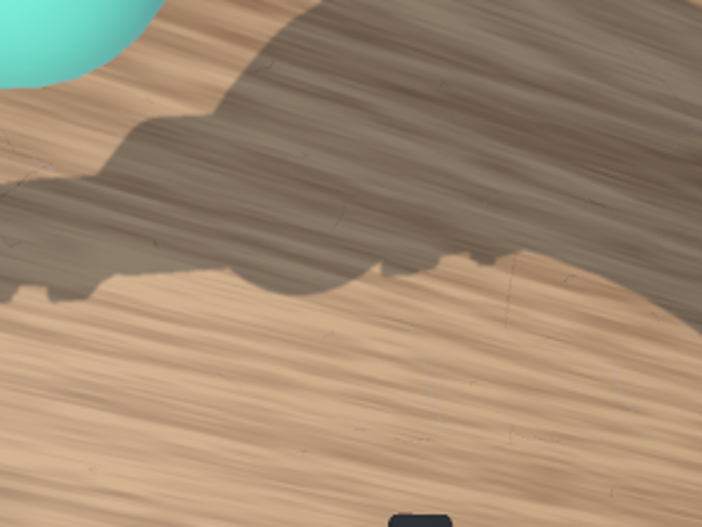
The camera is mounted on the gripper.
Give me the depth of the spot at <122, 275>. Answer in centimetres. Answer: 19.1 centimetres from the camera.
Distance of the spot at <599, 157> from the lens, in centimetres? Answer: It's 21.9 centimetres away.
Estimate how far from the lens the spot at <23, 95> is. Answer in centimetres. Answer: Maybe 17.9 centimetres.
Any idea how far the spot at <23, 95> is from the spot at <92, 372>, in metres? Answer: Somewhere around 0.066 metres.
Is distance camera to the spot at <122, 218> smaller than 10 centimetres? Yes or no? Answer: No.
